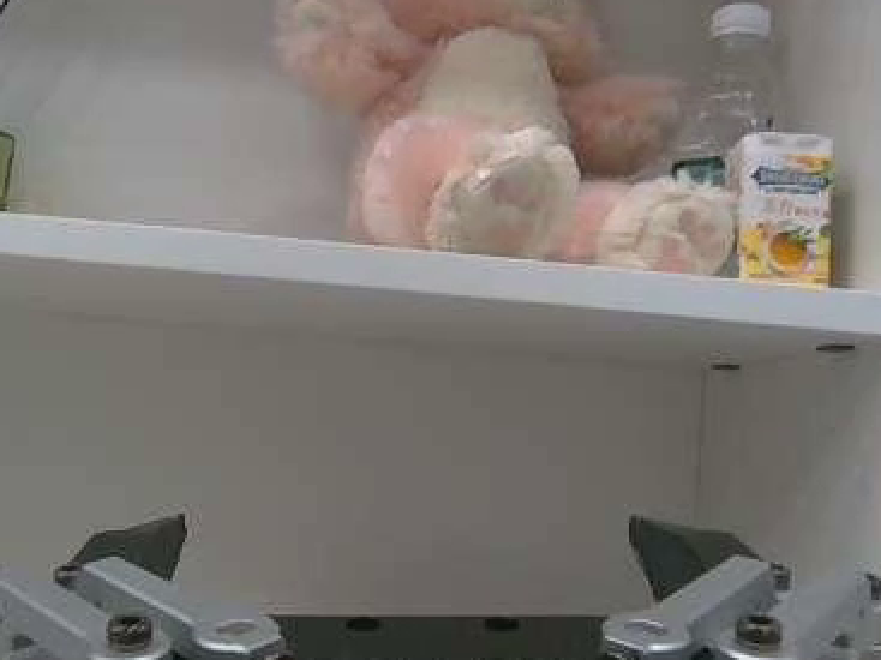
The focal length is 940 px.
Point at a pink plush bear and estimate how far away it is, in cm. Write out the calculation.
Pixel: (447, 30)
Edges: (281, 55), (673, 92)
Size in pixels = √((673 - 281)² + (92 - 55)²) = 394 px
True size ≈ 21.7 cm
Distance from the camera = focal length · true size / size in pixels = 940 · 21.7 / 394 = 51.8 cm
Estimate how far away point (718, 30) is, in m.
0.52
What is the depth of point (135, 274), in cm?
40.4
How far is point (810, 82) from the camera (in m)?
0.48
